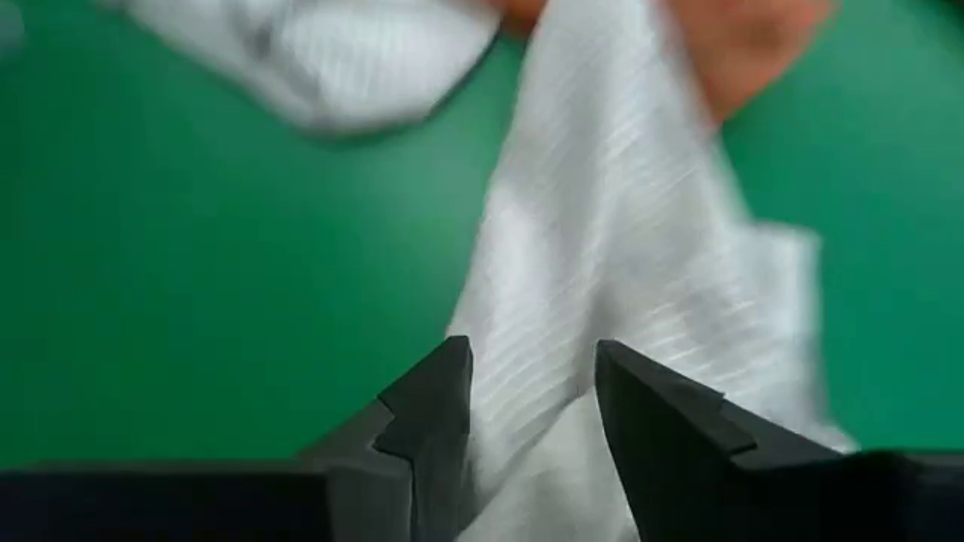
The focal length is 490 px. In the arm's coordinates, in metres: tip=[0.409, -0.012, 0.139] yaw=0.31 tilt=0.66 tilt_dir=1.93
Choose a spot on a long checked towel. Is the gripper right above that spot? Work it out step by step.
Long checked towel: pixel (618, 258)
Where the gripper would land: (525, 385)
Error right in the picture ≈ 0.044 m
Error up in the picture ≈ 0.058 m
Picture right, in the arm's axes = (cos(yaw), sin(yaw)) = (cos(0.31), sin(0.31)) = (0.952, 0.305)
Picture up, in the arm's axes = (-sin(yaw), cos(yaw)) = (-0.305, 0.952)
Move = error right × picture right + error up × picture up = 0.044 × (0.952, 0.305) + 0.058 × (-0.305, 0.952) = (0.024, 0.069) m
Target = tip + move = (0.409, -0.012) + (0.024, 0.069) = (0.433, 0.057) m
Length of the move = √(0.024² + 0.069²) = 0.073 m
Lined up (within 0.02 m)? 0.073 ≥ 0.02, so no
